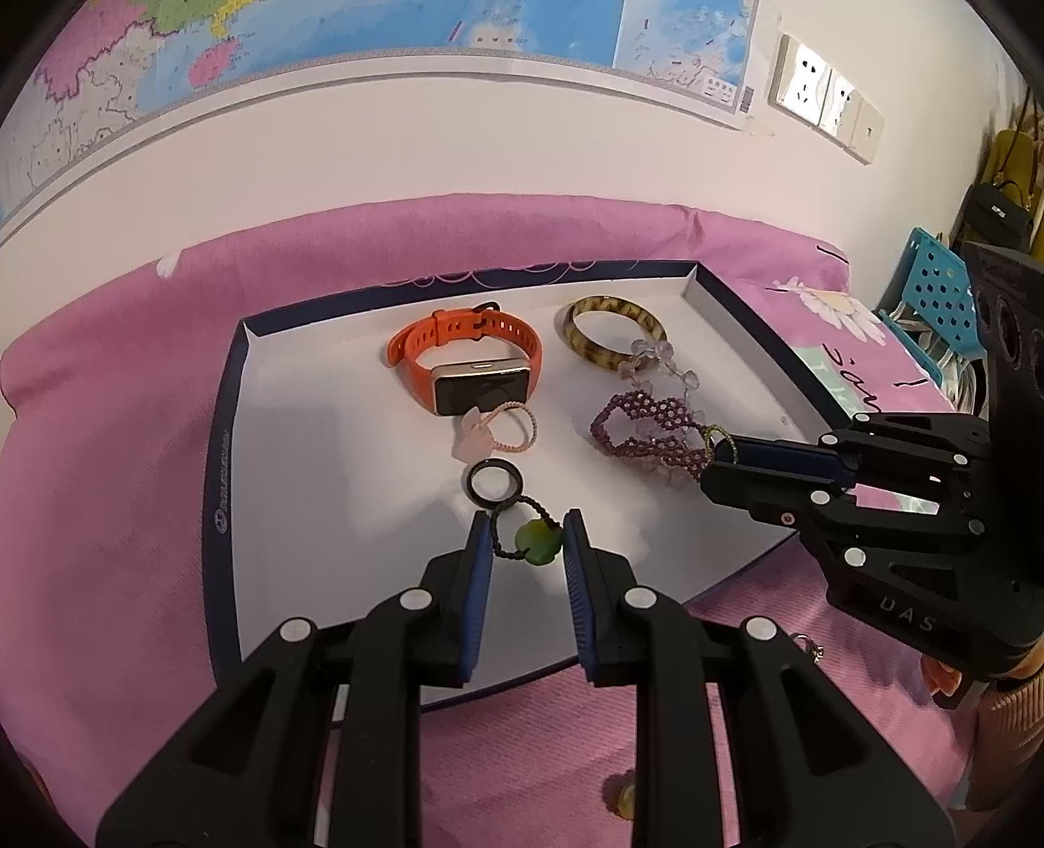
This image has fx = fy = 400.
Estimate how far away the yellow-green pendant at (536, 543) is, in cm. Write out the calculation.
Physical size: about 1.5 cm
Edge pixels: (528, 562), (546, 523)
Size in pixels = sqrt((546 - 528)^2 + (562 - 523)^2) = 43 px
Depth = focal length * physical size / size in pixels = 400 * 1.5 / 43 = 14.0 cm
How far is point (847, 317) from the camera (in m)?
0.334
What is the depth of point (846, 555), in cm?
8.0
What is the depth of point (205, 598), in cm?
8.3
